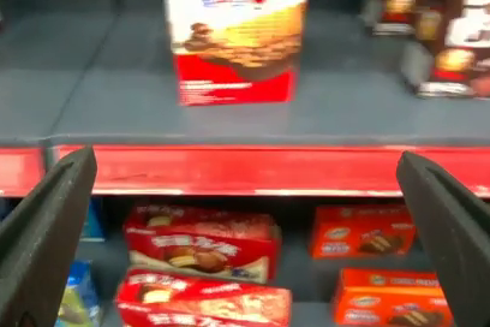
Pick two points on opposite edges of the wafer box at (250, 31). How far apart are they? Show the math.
Real size ≈ 11.4 cm
Opposite edges: (169, 31), (302, 31)
Size in pixels = 302 - 169 = 133 px
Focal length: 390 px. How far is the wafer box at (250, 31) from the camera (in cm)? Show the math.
Distance from the camera = focal length * real size / size in pixels = 390 * 11.4 / 133 = 33.4 cm
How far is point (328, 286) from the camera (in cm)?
69.4
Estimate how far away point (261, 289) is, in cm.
56.2
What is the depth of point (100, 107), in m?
0.366
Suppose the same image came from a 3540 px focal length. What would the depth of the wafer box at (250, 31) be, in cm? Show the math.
Distance from the camera = focal length * real size / size in pixels = 3540 * 11.4 / 133 = 303.4 cm
